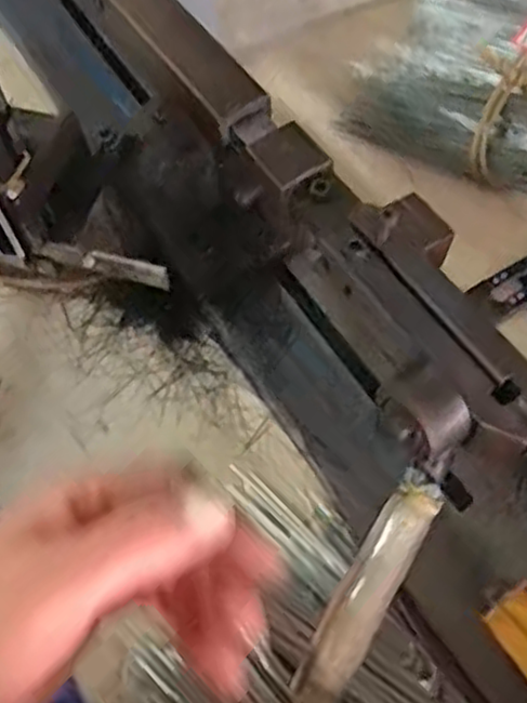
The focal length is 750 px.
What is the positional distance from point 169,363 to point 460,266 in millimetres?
194

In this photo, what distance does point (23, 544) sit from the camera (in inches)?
9.82

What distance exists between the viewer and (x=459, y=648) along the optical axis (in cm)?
36.9

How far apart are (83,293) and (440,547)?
0.882 feet

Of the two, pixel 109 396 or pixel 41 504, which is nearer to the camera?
pixel 41 504

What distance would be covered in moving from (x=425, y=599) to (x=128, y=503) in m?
0.18

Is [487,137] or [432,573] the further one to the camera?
[487,137]

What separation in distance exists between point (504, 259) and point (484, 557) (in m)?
0.19

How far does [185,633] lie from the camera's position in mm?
284

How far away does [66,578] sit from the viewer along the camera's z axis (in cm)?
24.5

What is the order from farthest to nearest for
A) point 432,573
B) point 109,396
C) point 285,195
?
point 109,396
point 432,573
point 285,195

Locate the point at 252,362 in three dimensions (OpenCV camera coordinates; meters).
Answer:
(-0.007, 0.005, 0.440)

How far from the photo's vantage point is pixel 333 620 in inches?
11.35

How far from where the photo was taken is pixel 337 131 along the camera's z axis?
549 millimetres

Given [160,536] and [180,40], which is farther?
[180,40]

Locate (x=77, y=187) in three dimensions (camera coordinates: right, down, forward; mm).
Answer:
(-114, -101, 452)

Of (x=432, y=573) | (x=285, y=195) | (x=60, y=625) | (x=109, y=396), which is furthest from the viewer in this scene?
(x=109, y=396)

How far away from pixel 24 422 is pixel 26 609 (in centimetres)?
24.3

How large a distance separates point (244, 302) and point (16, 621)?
0.24m

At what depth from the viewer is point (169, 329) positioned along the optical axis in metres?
0.48

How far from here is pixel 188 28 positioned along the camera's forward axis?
16.54 inches

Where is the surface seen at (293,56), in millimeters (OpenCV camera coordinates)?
(24, -237, 578)

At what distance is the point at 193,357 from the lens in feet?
1.56
